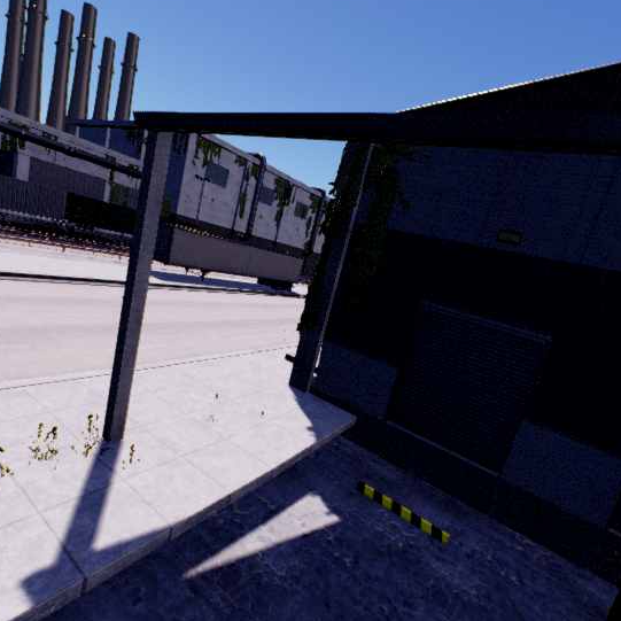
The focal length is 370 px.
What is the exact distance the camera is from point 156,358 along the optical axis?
1162 cm

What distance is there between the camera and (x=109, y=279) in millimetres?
20686

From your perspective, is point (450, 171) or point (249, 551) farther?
point (450, 171)

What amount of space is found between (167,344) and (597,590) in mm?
13363

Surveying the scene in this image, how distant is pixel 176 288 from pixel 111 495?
20452 millimetres

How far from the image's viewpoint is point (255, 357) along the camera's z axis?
43.9ft

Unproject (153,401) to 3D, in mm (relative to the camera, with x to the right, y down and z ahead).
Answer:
(-3586, 2086, 8298)

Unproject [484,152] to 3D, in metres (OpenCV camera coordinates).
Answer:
(4.03, -3.64, 8.68)

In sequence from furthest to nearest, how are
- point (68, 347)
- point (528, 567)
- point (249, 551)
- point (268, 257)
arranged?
1. point (268, 257)
2. point (68, 347)
3. point (528, 567)
4. point (249, 551)

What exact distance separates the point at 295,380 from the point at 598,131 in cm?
968

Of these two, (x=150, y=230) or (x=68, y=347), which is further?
(x=68, y=347)

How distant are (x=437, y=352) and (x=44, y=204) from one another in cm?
3339

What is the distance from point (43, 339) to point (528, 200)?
13.4 meters

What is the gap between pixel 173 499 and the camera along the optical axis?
5.44m

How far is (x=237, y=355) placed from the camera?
13.1 metres

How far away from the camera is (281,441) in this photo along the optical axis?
7.93m

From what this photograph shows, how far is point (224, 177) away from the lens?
5290 centimetres

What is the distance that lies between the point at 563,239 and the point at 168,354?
37.5 ft

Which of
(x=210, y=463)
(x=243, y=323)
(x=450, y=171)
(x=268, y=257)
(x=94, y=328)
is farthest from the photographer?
(x=268, y=257)

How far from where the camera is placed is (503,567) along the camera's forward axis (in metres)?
7.13

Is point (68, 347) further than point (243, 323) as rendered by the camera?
No

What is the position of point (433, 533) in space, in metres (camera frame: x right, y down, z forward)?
(2.60, 4.74, 7.51)

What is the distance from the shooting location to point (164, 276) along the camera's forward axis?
27190mm
